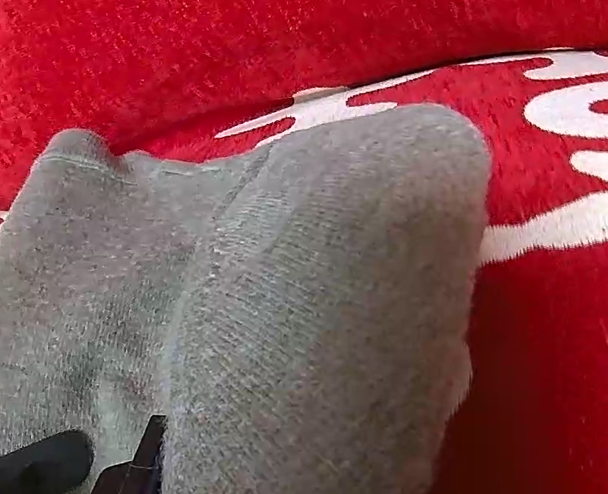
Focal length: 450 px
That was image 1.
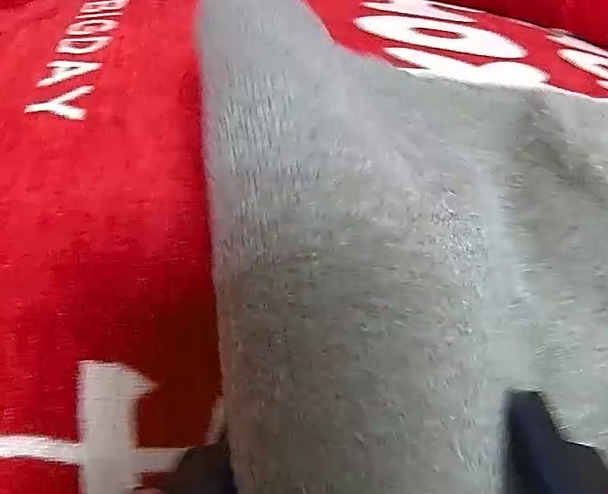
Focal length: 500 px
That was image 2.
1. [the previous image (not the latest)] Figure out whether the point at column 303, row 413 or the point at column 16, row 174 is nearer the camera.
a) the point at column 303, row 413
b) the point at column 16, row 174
a) the point at column 303, row 413
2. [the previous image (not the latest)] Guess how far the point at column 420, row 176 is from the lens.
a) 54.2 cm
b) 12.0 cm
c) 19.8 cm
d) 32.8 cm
b) 12.0 cm
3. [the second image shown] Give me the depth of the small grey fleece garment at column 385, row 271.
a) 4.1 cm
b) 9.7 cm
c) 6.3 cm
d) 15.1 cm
b) 9.7 cm
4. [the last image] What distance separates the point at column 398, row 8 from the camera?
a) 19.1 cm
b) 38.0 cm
b) 38.0 cm
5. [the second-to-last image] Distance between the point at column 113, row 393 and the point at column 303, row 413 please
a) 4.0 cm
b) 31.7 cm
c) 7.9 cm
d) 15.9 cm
c) 7.9 cm
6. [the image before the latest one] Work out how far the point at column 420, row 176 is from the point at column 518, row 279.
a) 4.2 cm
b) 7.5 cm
b) 7.5 cm
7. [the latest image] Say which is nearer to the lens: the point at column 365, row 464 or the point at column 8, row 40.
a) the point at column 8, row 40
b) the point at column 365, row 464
b) the point at column 365, row 464
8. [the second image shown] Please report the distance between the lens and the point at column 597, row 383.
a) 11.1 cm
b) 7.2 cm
a) 11.1 cm
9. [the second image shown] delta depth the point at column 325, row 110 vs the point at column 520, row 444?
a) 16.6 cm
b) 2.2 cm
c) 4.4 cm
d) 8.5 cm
c) 4.4 cm
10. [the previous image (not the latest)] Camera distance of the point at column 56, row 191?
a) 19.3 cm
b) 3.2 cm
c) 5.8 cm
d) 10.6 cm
a) 19.3 cm
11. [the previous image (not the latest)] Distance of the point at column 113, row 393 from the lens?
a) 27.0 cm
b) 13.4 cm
b) 13.4 cm
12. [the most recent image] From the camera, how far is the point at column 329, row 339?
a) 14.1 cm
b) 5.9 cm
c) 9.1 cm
c) 9.1 cm
